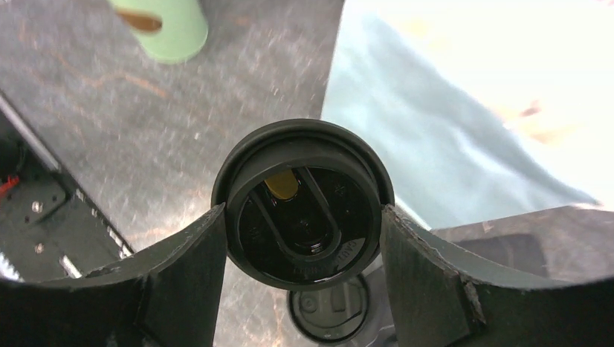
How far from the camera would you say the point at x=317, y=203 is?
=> About 5.7 in from the camera.
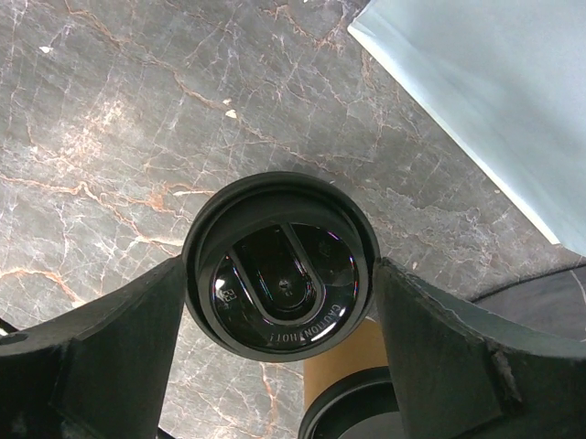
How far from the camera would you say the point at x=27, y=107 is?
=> About 9.0 in from the camera.
